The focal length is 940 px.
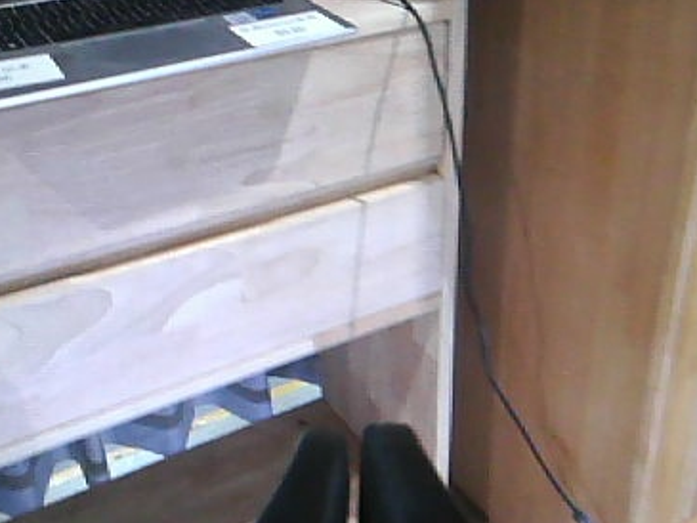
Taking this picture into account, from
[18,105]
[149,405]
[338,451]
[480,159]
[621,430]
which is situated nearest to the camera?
[338,451]

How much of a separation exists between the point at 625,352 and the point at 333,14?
0.474 m

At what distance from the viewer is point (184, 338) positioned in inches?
33.54

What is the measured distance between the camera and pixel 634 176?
2.949 ft

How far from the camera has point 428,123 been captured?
2.895 ft

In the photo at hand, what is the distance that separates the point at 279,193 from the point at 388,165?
0.112m

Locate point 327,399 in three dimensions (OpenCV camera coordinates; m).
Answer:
(-0.031, 0.204, 1.388)

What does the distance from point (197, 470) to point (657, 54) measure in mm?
797

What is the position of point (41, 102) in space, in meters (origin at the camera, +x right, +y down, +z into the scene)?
(-0.208, -0.108, 0.644)

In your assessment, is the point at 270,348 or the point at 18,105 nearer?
the point at 18,105

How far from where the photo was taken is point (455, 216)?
94.7cm

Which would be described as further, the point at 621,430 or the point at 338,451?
the point at 621,430

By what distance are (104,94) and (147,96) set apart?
0.035 metres

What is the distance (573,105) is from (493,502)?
2.024 ft

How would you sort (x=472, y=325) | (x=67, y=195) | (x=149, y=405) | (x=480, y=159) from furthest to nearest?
(x=472, y=325), (x=480, y=159), (x=149, y=405), (x=67, y=195)

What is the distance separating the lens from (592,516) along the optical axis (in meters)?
1.127

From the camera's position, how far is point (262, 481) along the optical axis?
125.4 centimetres

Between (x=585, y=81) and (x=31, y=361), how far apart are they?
571 mm

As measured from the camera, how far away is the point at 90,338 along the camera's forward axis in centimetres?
80.2

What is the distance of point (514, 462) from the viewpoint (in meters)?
1.238

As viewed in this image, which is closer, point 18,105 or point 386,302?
point 18,105

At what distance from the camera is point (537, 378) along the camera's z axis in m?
1.133

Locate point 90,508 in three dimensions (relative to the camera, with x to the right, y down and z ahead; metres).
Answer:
(-0.329, 0.317, 1.217)
